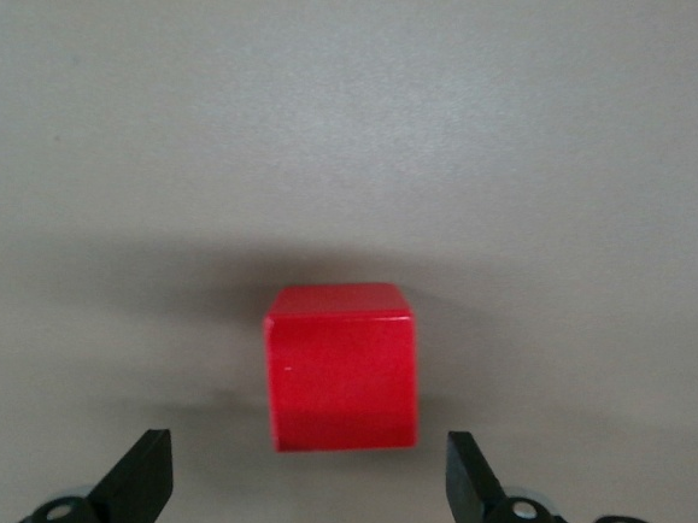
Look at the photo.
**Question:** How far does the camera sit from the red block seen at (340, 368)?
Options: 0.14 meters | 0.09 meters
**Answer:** 0.14 meters

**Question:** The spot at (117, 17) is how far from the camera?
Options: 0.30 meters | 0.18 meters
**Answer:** 0.18 meters

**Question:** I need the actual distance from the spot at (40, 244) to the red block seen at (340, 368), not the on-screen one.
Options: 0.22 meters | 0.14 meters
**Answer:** 0.14 meters

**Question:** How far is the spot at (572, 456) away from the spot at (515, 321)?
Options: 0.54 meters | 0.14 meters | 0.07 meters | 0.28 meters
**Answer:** 0.07 meters

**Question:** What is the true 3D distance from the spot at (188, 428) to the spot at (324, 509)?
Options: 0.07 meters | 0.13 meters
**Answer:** 0.07 meters

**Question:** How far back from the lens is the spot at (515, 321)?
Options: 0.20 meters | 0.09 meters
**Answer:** 0.20 meters

